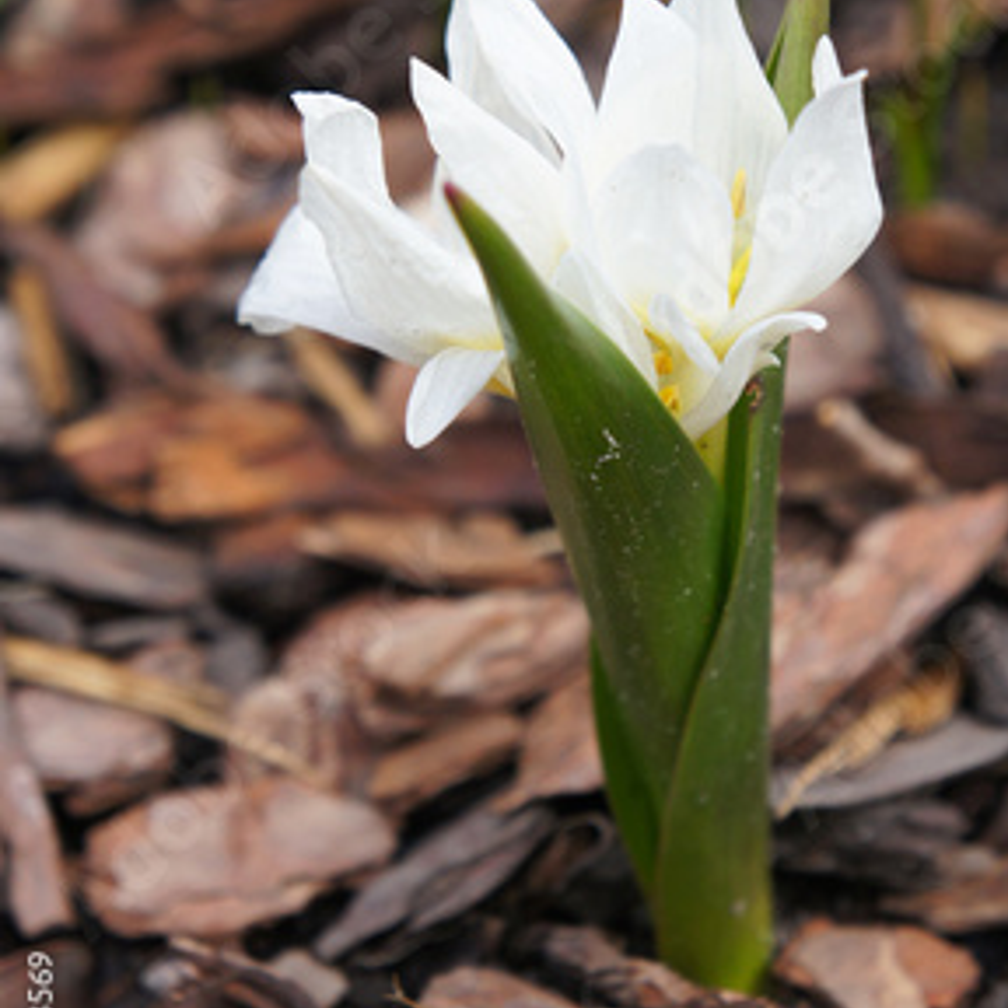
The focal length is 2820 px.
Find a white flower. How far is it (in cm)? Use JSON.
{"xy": [589, 201], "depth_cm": 30.2}
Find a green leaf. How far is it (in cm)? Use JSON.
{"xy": [617, 523], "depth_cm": 30.7}
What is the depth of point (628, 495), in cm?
30.5
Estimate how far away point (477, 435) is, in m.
0.455
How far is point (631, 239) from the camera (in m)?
0.295
